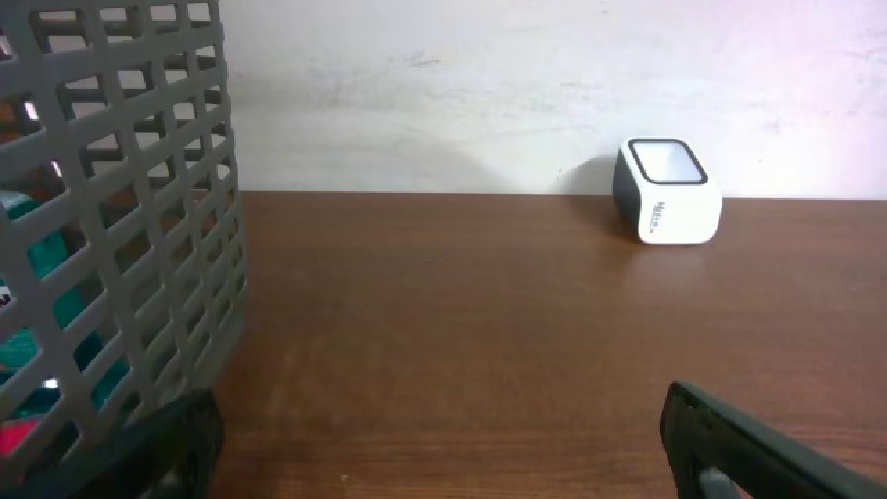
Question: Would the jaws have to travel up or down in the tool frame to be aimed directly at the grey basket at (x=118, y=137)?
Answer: Up

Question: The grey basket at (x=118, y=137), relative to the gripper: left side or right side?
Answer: Left

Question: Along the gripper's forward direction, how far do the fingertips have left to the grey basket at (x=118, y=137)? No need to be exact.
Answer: 0.12 m

